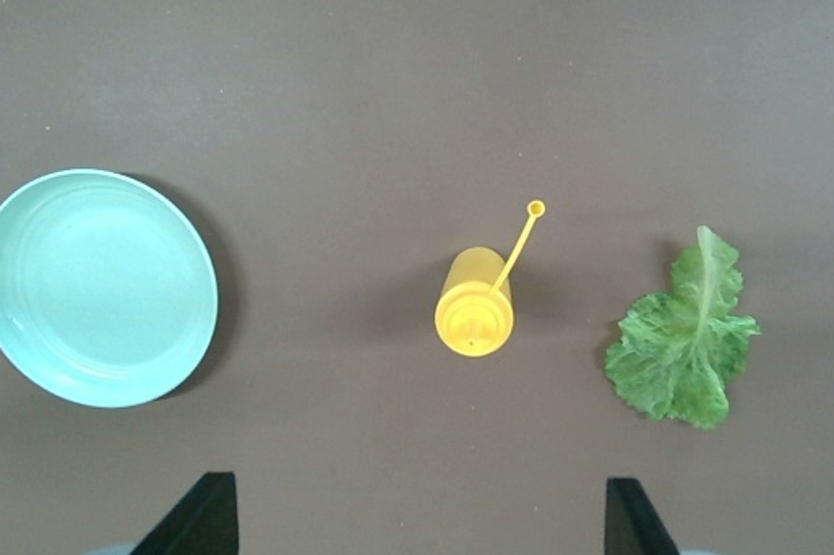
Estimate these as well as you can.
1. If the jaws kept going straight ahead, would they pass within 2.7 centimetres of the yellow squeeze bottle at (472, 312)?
Yes.
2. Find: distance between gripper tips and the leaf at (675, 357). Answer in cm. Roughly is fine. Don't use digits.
Thirty-nine centimetres.
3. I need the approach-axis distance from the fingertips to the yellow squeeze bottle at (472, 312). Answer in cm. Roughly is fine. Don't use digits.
Twenty-one centimetres.
